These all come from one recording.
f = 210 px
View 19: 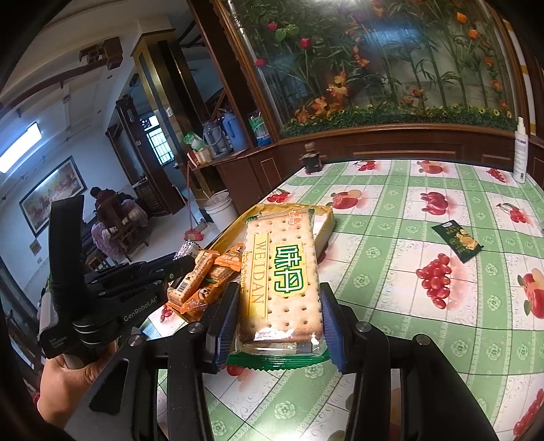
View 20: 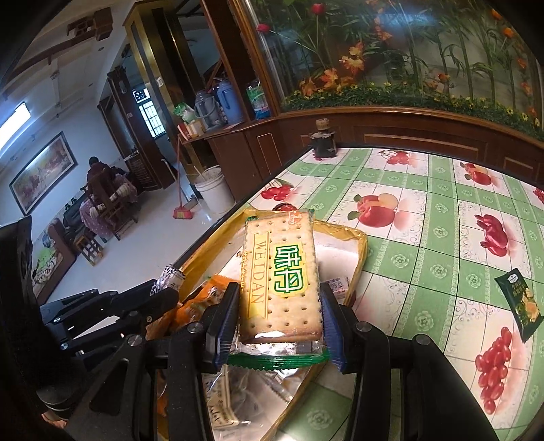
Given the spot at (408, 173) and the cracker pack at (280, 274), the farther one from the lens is the spot at (408, 173).
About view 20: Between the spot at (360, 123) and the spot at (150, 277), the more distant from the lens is the spot at (150, 277).
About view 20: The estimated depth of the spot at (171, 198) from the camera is 2755 millimetres.
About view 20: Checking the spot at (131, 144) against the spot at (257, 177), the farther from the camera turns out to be the spot at (131, 144).
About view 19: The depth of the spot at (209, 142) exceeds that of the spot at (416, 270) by 1326 millimetres.
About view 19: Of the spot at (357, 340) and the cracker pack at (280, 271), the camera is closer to the spot at (357, 340).
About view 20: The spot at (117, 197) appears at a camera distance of 2295 millimetres.
